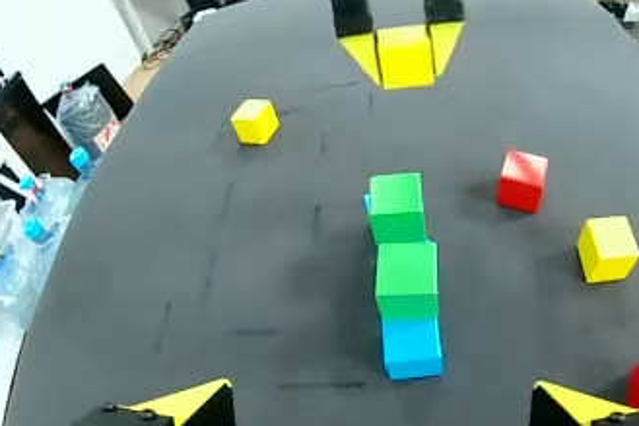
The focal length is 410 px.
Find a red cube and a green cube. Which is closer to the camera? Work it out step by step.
Red cube: at (523, 179), depth ≈ 26.0 cm
Green cube: at (406, 286), depth ≈ 19.4 cm
Comparison: 19.4 < 26.0
Answer: green cube
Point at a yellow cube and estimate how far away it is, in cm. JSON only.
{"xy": [608, 253], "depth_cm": 21.8}
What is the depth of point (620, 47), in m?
0.403
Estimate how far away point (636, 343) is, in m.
0.212
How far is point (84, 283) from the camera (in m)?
0.306
